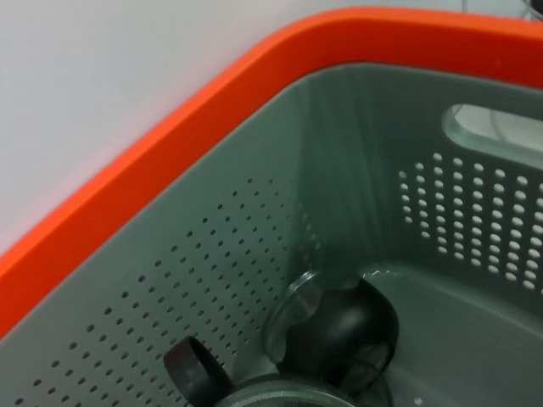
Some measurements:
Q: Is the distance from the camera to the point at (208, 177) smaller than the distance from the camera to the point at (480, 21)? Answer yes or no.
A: No
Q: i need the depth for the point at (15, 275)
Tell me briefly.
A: Estimated at 195 mm.
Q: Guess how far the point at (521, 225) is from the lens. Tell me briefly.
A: Looks like 254 mm.
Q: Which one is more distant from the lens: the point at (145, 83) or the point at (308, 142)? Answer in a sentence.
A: The point at (308, 142) is farther.
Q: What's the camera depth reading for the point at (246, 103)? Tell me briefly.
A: 234 mm from the camera.
